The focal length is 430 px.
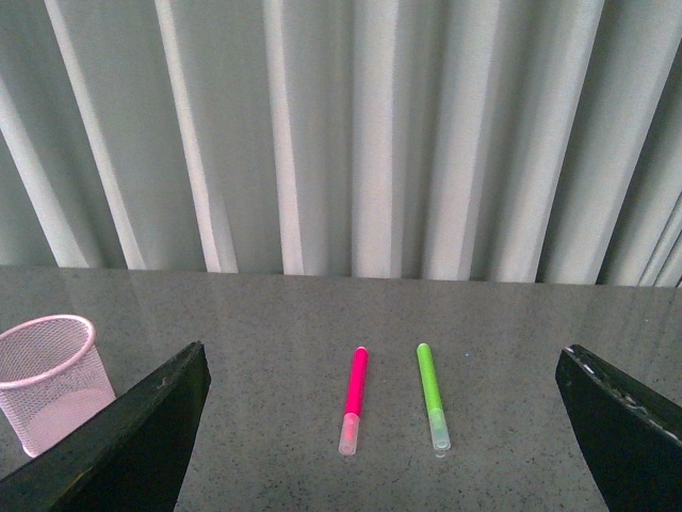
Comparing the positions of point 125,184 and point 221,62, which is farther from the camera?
point 125,184

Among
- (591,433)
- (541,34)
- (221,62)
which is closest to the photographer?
(591,433)

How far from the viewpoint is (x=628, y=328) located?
547 millimetres

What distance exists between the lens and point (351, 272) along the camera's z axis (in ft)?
2.281

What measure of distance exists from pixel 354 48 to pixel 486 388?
423 millimetres

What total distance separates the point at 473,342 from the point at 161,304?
424 mm

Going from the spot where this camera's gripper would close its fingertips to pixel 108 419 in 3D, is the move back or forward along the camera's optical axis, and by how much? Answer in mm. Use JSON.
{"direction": "back", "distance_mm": 28}

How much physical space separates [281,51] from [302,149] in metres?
0.121

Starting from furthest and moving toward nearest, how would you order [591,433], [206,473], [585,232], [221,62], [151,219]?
[151,219], [585,232], [221,62], [206,473], [591,433]

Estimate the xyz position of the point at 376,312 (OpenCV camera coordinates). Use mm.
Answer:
(47, 69, 578)

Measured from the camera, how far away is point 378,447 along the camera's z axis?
387 mm

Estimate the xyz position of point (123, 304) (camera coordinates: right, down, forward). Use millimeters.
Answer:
(-309, 61, 596)

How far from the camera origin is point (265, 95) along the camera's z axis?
0.561 metres

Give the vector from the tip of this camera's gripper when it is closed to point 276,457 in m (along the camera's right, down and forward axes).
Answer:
(-0.067, 0.154, 0.280)

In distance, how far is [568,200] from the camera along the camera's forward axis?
0.590 m

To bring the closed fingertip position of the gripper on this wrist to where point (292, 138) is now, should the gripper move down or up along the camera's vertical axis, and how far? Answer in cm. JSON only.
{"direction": "up", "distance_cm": 18.0}

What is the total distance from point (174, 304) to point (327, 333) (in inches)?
8.94

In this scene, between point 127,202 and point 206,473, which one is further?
point 127,202

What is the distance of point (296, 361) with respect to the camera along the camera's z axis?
1.614 feet

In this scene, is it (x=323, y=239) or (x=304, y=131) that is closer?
(x=304, y=131)

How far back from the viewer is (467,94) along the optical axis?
1.691 ft

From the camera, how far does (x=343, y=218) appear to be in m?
0.650

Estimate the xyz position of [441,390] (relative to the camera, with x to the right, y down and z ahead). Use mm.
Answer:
(105, 137, 447)

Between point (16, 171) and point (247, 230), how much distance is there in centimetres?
35.6

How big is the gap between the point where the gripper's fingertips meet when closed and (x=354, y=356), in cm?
39.0

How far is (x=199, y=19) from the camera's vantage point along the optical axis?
19.61 inches

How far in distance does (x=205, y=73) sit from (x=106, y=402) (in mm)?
395
